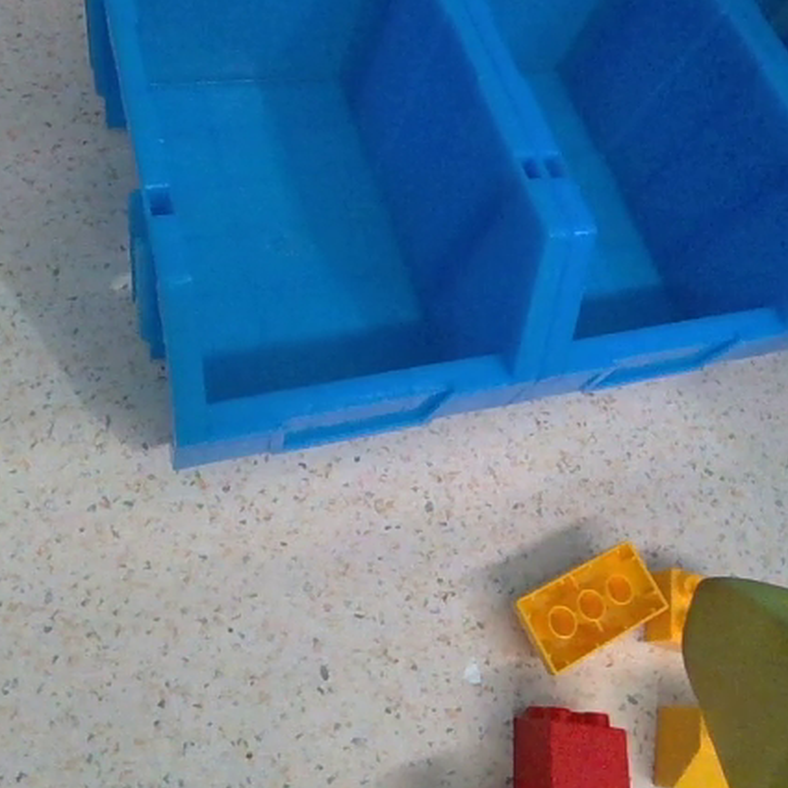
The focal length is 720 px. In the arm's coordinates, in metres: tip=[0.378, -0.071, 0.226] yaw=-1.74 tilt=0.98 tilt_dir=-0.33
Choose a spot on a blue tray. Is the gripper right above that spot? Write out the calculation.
Blue tray: pixel (351, 408)
Where the gripper would land: (201, 691)
Error right in the picture ≈ 0.045 m
Error up in the picture ≈ 0.098 m
Picture right, in the arm's axes = (cos(yaw), sin(yaw)) = (cos(-1.74), sin(-1.74)) = (-0.168, -0.986)
Picture up, in the arm's axes = (-sin(yaw), cos(yaw)) = (0.986, -0.168)
Move = error right × picture right + error up × picture up = 0.045 × (-0.168, -0.986) + 0.098 × (0.986, -0.168) = (0.089, -0.061) m
Goal = tip + move = (0.378, -0.071) + (0.089, -0.061) = (0.467, -0.132) m
Length of the move = √(0.089² + (-0.061)²) = 0.108 m
Lined up (within 0.02 m)? 0.108 ≥ 0.02, so no
